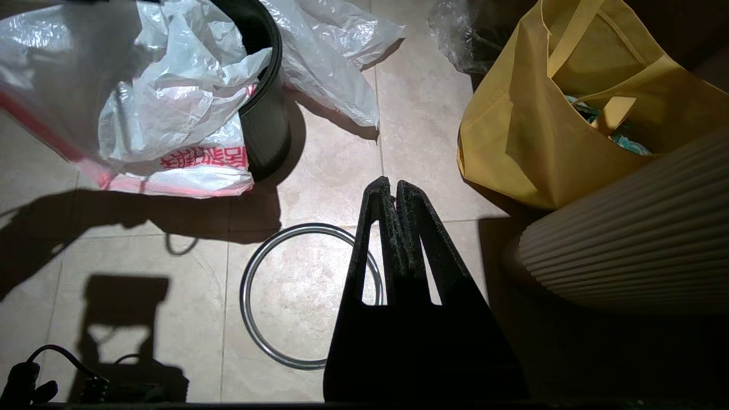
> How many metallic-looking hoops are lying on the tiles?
Just one
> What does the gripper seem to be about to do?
Pick up a ring
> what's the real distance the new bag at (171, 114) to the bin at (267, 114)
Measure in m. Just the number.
0.155
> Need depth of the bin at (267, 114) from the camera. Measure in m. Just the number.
0.546
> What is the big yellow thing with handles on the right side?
It is a yellow tote bag with some things inside.
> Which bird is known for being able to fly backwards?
The hummingbird can fly backwards.
